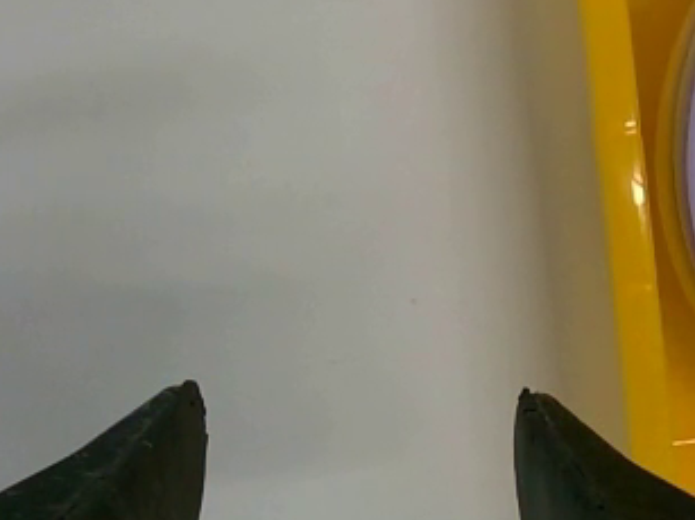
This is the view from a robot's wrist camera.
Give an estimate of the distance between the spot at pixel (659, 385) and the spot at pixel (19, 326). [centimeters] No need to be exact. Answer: 22cm
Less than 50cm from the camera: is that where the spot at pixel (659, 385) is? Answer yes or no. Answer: yes
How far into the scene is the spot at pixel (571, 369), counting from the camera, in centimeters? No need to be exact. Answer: 30cm
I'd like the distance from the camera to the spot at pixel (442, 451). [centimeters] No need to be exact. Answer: 31cm
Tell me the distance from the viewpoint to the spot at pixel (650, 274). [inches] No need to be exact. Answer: 9in
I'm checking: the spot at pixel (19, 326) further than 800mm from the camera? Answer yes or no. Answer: no
